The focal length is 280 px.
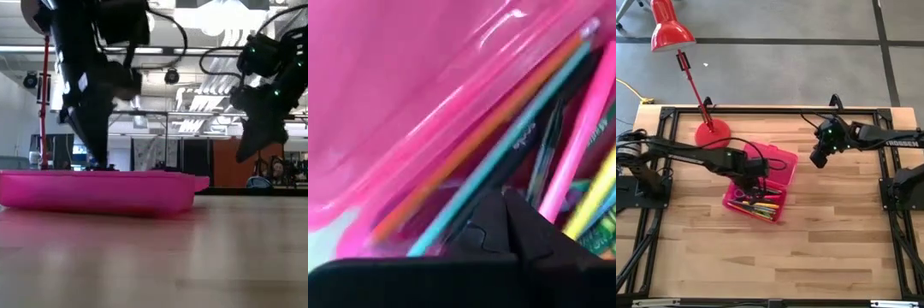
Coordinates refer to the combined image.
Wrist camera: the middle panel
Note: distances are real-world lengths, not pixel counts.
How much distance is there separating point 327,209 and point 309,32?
0.325ft

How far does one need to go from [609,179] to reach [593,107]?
1.68 inches

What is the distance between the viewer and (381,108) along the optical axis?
0.159 m

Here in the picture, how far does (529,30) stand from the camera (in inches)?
5.99

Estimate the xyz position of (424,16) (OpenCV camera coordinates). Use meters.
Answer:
(-0.020, -0.075, 0.152)

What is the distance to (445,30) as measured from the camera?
0.153 m

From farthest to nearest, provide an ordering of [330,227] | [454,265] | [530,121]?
[330,227], [530,121], [454,265]

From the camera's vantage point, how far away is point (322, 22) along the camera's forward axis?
156 mm

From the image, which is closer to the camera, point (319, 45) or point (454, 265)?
point (454, 265)

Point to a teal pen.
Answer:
[491,157]

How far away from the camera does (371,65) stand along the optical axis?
15.7cm

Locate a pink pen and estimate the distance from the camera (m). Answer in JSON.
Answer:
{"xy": [584, 132], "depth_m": 0.144}

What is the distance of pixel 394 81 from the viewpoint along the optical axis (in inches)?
6.19

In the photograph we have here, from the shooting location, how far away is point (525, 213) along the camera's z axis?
0.081m

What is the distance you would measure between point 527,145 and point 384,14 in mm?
105

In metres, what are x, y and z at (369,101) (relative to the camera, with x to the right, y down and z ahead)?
(-0.051, -0.029, 0.159)

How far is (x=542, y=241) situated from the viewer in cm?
6.4

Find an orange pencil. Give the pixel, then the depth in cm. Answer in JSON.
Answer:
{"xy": [476, 135], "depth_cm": 15.2}

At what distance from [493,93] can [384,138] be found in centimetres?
6.7

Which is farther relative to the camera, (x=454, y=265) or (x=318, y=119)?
(x=318, y=119)
